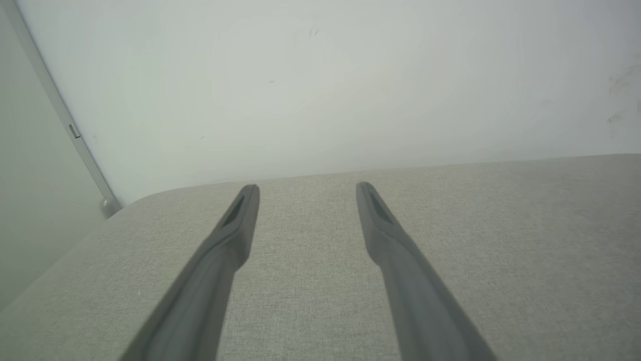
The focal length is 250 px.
What depth would a depth sensor at the camera report for the spot at pixel 472,171? Tell me briefly. Around 42.7 cm.
What distance separates the spot at pixel 269,157 from the camera? Tell me briefly. It's 66.9 cm away.
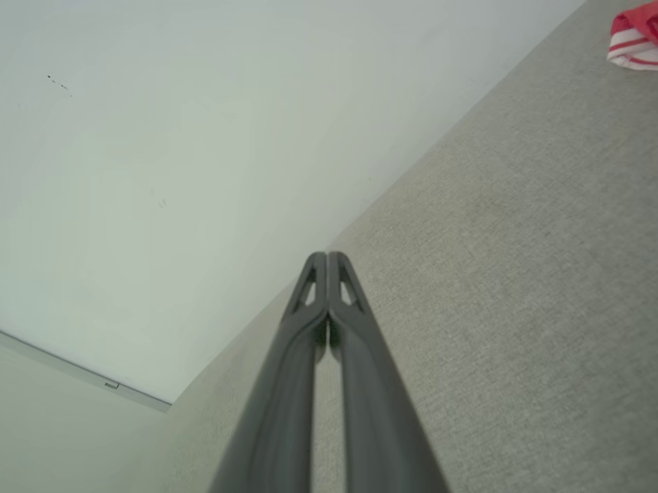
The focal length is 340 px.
What depth would a depth sensor at the camera report for the spot at pixel 105,446? Tell me briefly. Around 90.7 cm.
What distance separates the spot at pixel 514,121 from the camera? Tell me briefly. It's 31.2 cm away.
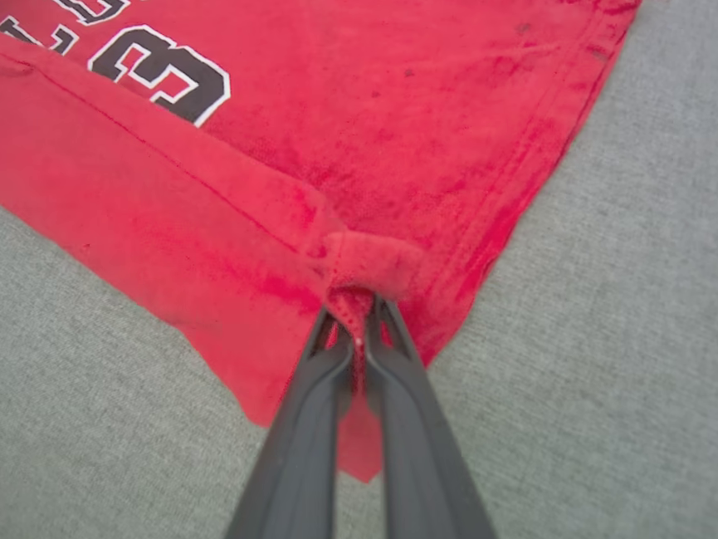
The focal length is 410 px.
What depth would a depth sensor at the camera report for the spot at pixel 187,287? Tell me briefly. Around 16.0 cm.
What distance separates the spot at pixel 31,204 from the camera? Tell me briefly. It's 18.2 cm away.
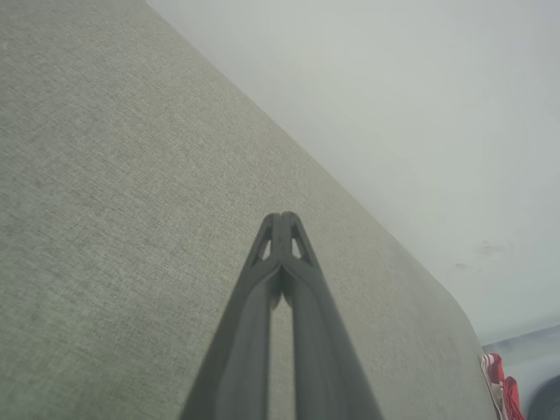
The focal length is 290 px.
What depth would a depth sensor at the camera report for the spot at pixel 318,239? Tell me briefly. Around 32.4 cm.
What distance separates the spot at pixel 441,44 from the camera? Tell me briefly. It's 50.3 cm away.
